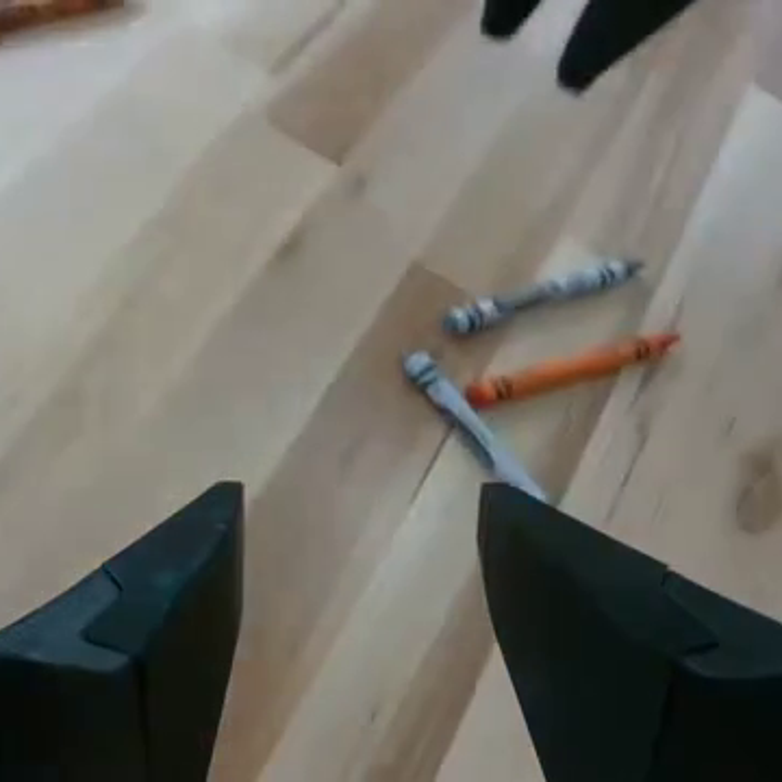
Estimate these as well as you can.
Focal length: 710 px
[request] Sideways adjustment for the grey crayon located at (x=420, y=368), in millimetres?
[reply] 28 millimetres to the right
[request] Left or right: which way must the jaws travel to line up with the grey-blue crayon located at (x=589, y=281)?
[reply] right
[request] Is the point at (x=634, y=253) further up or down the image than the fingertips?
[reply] up
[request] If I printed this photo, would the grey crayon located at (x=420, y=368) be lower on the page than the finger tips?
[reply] no
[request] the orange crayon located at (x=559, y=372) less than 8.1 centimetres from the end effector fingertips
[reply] no
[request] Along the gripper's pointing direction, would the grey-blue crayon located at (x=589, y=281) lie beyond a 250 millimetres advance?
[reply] no
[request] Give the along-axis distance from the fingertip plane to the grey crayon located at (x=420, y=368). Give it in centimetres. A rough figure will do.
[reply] 14 centimetres
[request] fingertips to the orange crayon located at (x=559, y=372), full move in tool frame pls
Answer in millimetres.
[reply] 80 millimetres to the right, then 23 millimetres down, then 144 millimetres forward
